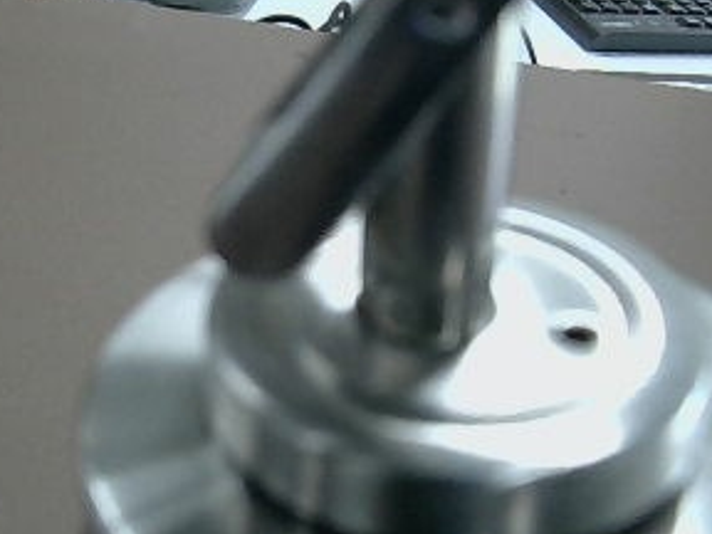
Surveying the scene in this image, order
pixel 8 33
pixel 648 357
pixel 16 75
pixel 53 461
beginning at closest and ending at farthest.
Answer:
pixel 648 357 < pixel 53 461 < pixel 16 75 < pixel 8 33

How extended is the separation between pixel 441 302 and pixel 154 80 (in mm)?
432

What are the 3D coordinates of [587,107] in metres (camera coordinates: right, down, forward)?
(0.119, -0.082, 0.603)

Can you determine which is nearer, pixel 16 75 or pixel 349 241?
pixel 349 241

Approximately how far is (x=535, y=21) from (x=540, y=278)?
854 mm

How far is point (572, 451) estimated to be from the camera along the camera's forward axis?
0.130m

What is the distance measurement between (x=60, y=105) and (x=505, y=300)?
1.308ft

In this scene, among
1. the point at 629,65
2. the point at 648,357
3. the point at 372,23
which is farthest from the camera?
the point at 629,65

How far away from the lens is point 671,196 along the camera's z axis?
1.758 ft

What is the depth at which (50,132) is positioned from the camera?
0.490 meters

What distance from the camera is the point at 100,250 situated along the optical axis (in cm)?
42.4

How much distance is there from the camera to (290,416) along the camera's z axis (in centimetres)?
13.3

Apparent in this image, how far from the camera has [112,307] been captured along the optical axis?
39.7 cm

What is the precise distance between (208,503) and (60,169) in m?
0.351

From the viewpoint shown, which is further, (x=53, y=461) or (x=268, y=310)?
(x=53, y=461)

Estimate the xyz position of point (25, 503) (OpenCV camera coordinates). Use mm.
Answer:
(-93, 67, 316)

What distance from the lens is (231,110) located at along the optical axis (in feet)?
1.754

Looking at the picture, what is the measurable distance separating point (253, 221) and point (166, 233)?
12.60 inches

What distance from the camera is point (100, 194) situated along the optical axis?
45.6cm

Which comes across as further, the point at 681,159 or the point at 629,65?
the point at 629,65

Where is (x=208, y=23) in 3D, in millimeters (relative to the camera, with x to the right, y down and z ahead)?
(-79, -130, 611)

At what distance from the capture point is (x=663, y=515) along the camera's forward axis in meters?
0.141

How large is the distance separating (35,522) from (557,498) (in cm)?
21.9
